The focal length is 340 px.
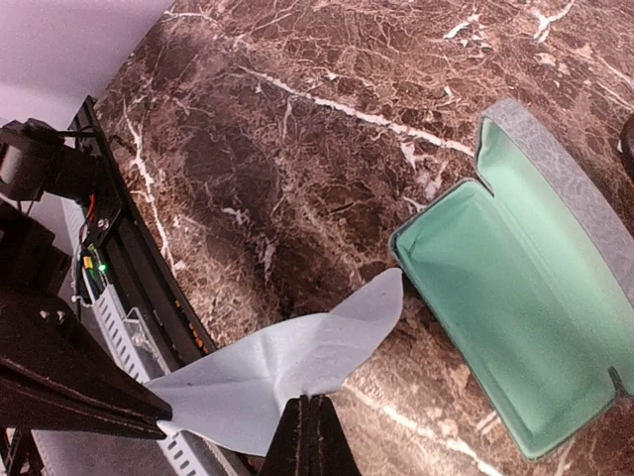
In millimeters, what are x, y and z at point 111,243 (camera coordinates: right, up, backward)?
(-224, -6, -343)

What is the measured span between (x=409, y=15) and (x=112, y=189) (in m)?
0.356

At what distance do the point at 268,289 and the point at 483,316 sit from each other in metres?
0.146

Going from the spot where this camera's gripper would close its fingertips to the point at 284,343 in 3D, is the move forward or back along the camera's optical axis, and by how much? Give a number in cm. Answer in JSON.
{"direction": "forward", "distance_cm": 3.1}

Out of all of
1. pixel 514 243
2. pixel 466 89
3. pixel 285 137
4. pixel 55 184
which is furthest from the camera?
pixel 55 184

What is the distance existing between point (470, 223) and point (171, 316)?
0.249 m

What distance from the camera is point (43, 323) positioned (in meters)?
0.088

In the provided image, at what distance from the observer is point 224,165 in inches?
11.18

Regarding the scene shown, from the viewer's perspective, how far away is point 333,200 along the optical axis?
233mm

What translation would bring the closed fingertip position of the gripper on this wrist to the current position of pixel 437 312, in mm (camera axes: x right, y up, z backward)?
(71, 11, -82)

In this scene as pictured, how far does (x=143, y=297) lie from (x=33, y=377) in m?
0.233

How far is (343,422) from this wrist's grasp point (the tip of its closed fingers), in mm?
129

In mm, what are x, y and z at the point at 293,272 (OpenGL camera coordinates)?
(-10, -23, -236)

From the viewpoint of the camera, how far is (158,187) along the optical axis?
319 millimetres

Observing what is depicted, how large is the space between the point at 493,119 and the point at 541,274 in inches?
3.68

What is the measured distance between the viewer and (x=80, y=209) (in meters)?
0.389

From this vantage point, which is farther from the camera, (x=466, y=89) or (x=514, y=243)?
(x=466, y=89)

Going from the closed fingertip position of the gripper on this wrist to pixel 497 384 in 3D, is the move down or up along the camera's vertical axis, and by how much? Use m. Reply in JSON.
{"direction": "down", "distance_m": 0.031}

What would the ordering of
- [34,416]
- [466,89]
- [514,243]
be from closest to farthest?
[34,416] → [514,243] → [466,89]

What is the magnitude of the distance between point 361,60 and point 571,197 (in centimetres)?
20.2

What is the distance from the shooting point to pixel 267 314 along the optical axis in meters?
0.239

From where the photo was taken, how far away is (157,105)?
35.5cm

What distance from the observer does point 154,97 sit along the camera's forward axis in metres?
0.362

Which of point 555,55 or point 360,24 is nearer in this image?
point 555,55

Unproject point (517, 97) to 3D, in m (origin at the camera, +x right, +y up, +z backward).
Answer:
(0.142, 0.095, -0.186)

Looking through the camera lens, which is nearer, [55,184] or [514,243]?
[514,243]

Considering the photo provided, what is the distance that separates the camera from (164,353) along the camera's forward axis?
0.909 ft
